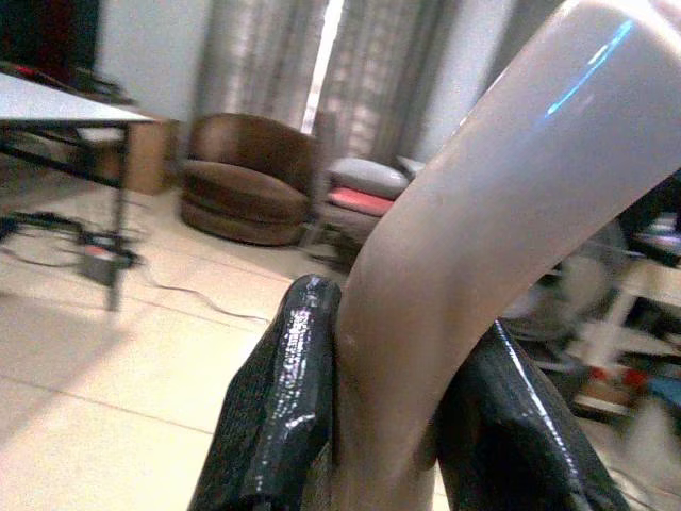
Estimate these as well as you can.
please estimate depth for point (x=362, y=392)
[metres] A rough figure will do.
0.07 metres.

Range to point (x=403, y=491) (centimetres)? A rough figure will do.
7 centimetres.

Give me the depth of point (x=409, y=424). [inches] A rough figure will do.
3 inches.

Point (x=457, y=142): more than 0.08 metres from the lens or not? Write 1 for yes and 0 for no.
0

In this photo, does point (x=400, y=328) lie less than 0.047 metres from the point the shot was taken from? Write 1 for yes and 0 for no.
0

